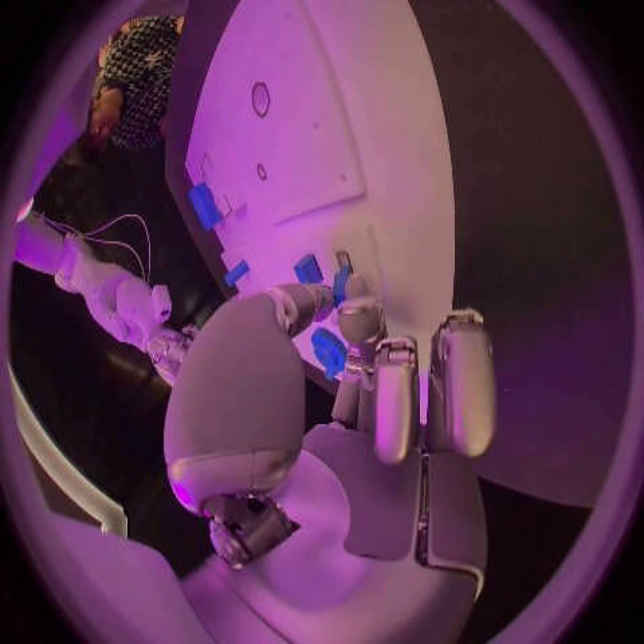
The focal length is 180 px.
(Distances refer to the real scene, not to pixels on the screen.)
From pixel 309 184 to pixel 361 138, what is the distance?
4.6 centimetres

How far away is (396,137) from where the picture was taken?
0.232 ft

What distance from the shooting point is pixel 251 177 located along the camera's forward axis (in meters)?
0.150

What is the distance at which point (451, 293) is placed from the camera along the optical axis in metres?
0.099

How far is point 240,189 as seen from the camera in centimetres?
17.4

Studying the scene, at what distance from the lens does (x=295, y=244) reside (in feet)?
0.550

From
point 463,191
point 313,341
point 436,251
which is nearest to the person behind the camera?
point 463,191

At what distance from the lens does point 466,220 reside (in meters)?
0.072

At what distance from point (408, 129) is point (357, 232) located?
63mm

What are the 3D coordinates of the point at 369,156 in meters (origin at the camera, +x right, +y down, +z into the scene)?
(0.026, -0.075, 0.085)

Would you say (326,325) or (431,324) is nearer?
(431,324)

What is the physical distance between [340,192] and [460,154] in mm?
72

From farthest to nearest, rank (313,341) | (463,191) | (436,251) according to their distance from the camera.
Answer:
(313,341), (436,251), (463,191)

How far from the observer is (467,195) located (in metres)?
0.065

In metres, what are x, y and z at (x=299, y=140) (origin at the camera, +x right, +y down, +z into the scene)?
(-0.016, -0.097, 0.097)

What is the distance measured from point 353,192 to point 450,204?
56 millimetres

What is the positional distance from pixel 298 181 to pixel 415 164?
82 mm

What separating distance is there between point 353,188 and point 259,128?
9.1 centimetres

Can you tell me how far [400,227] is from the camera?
99 mm

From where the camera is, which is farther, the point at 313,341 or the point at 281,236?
the point at 313,341

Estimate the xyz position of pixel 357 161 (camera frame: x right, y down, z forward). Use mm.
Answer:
(19, -74, 89)

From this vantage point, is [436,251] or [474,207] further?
[436,251]

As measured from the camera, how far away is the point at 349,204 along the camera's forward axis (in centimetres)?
11.1
